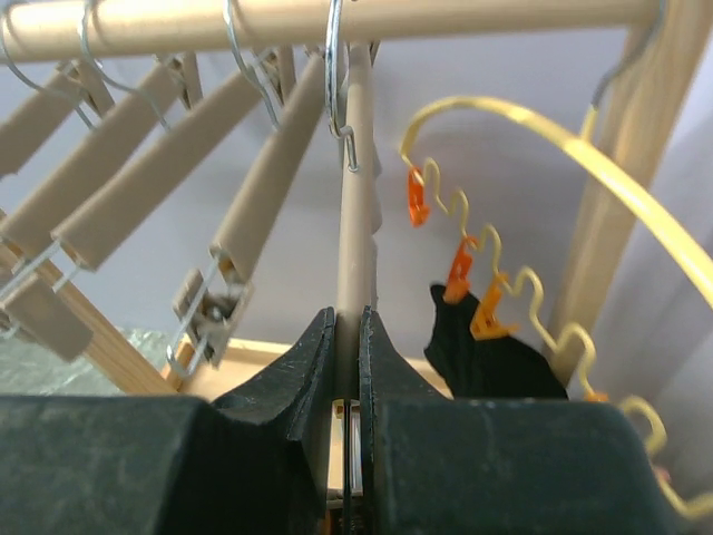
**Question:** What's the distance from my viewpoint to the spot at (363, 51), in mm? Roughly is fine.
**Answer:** 221 millimetres.

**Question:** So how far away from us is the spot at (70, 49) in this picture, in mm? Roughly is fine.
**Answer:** 219 millimetres.

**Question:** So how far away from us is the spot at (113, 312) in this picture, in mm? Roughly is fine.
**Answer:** 820 millimetres.

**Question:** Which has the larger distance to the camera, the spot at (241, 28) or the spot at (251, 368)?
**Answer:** The spot at (251, 368).

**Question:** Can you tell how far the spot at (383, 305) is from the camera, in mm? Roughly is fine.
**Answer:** 613 millimetres.

